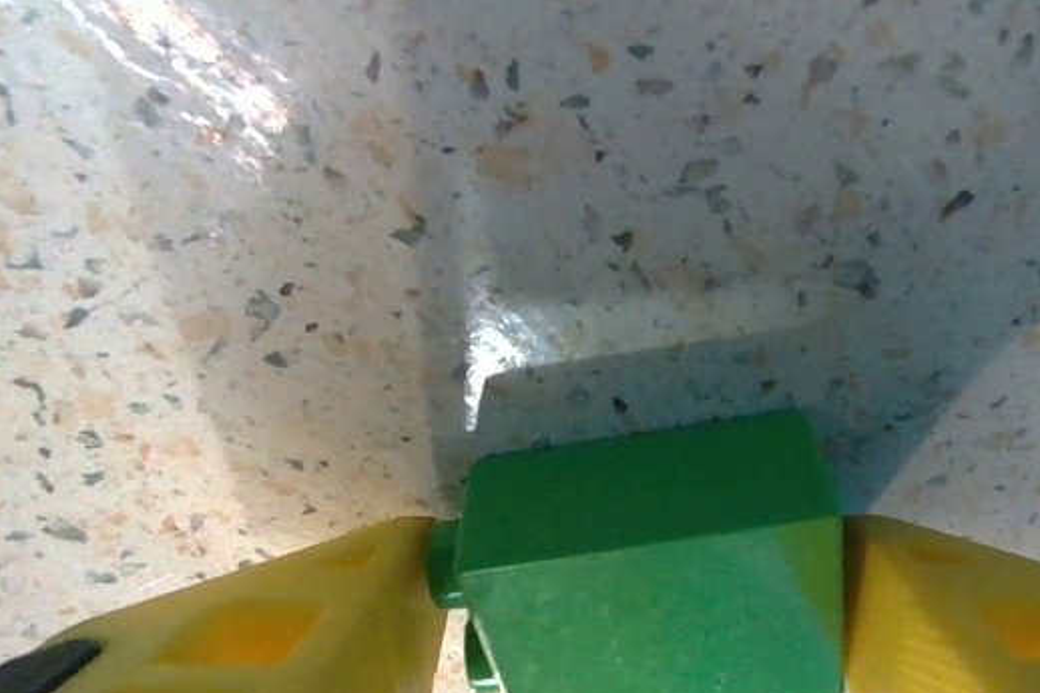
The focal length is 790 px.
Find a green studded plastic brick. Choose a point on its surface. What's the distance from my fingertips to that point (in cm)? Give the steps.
Where the fingertips would meet: at (639, 555), depth: about 9.3 cm
Green studded plastic brick: at (649, 577), depth: about 7.8 cm
Ahead = object depth - fingertip depth = 7.8 - 9.3 = -1.5 cm
Right of the fingertips: about 0.1 cm
Down from the fingertips: about -0.3 cm
Total distance = sqrt(ahead^2 + right^2 + down^2) = sqrt((-1.5)^2 + 0.1^2 + (-0.3)^2) = 1.5 cm
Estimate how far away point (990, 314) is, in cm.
8.4
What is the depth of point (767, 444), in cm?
8.4
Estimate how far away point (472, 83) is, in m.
0.068
